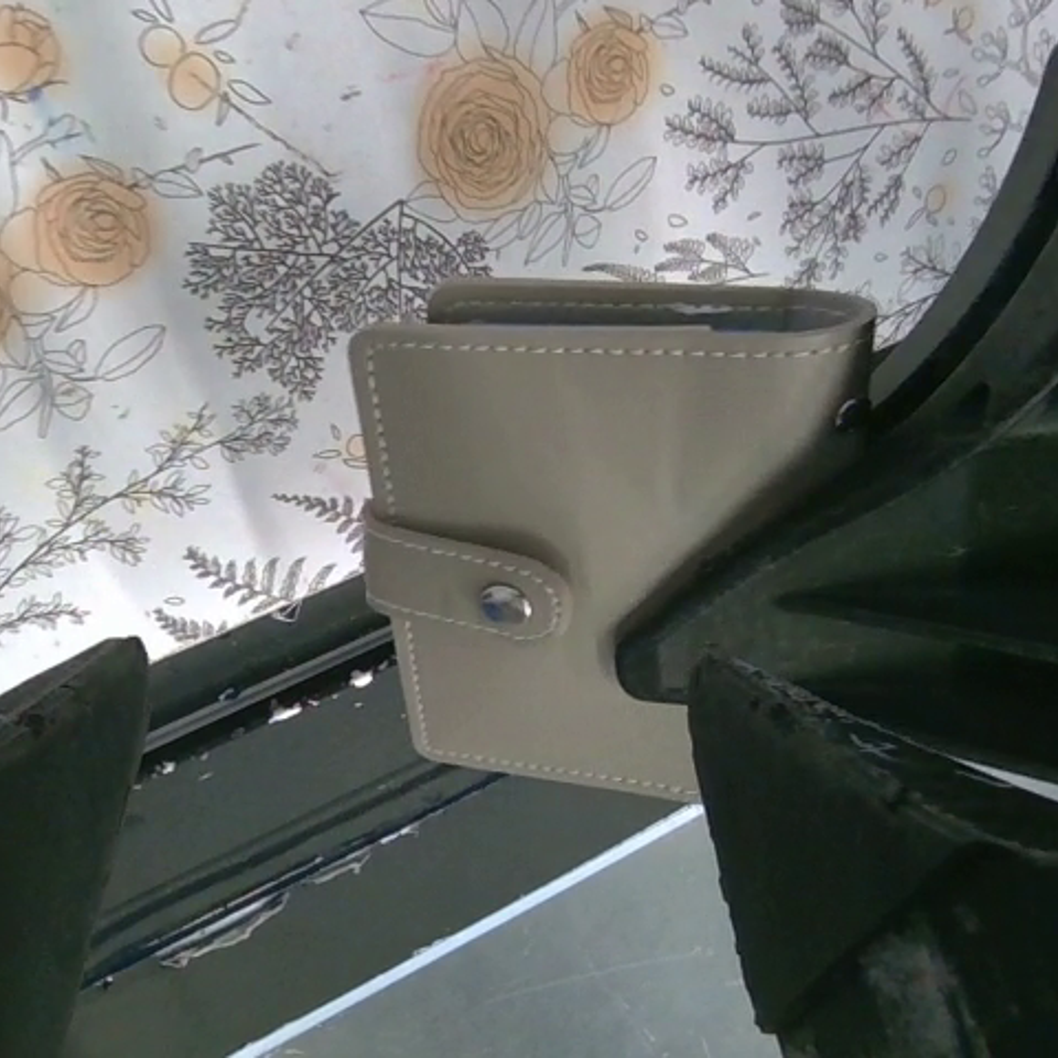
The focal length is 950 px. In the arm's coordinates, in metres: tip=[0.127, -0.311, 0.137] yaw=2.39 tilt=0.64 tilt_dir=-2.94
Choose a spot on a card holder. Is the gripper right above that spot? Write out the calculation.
Card holder: at (596, 417)
Spot straight below the gripper: (227, 453)
Error right in the image ≈ 0.034 m
Error up in the image ≈ 0.035 m
Image right, in the arm's axes = (cos(yaw), sin(yaw)) = (cos(2.39), sin(2.39)) = (-0.731, 0.683)
Image up, in the arm's axes = (-sin(yaw), cos(yaw)) = (-0.683, -0.731)
Move = error right × image right + error up × image up = 0.034 × (-0.731, 0.683) + 0.035 × (-0.683, -0.731) = (-0.049, -0.002) m
Goal = tip + move = (0.127, -0.311) + (-0.049, -0.002) = (0.078, -0.313) m
Distance to move = √((-0.049)² + (-0.002)²) = 0.049 m
Lined up (within 0.02 m)? 0.049 ≥ 0.02, so no
